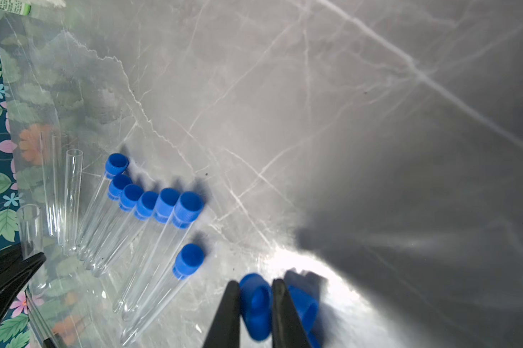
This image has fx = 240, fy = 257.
Figure out whether the test tube at [75, 155] lies left or right of the hand. Left.
How do I reposition the tool tip sideways and up or down so it's aimed at the blue stopper at [256, 290]? 0.2 cm to the right / 0.7 cm up.
how far in front of the tool tip is the test tube at [75, 155], along the approach 19.5 cm.
